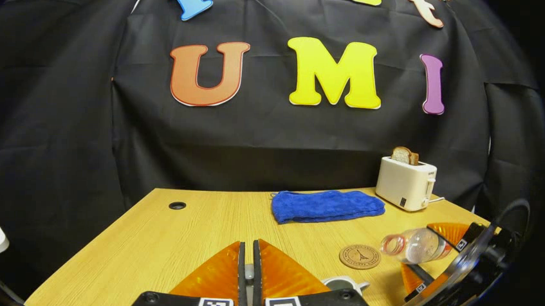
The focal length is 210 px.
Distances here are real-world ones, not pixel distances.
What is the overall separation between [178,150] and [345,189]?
0.617 m

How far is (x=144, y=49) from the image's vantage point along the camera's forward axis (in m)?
0.580

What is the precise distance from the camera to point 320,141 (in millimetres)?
665

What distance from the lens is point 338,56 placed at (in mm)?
635

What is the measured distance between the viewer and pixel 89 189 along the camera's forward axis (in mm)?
491

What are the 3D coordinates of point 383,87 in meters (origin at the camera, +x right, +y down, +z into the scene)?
(0.414, -0.274, 0.636)

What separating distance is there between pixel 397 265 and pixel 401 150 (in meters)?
0.436

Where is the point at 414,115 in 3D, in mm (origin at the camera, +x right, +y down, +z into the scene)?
(554, -165, 638)

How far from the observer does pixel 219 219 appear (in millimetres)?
470

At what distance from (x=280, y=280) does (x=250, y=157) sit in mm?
592

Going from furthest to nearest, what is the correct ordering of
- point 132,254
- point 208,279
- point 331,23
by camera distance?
1. point 331,23
2. point 132,254
3. point 208,279

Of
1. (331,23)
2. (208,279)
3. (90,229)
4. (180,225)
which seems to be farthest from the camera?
(331,23)

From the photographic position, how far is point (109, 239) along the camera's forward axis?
287 millimetres

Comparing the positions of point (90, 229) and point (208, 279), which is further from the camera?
point (90, 229)

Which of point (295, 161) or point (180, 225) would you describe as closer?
point (180, 225)

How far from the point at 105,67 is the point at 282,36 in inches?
26.97

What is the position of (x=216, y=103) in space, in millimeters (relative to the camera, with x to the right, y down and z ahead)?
(-186, -193, 649)

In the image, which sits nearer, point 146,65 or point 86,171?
point 86,171

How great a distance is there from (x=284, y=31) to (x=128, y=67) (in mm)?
617

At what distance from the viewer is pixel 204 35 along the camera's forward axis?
637 mm

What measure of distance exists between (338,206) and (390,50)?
2.300ft

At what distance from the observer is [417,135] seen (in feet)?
2.145

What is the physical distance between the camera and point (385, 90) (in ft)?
2.090
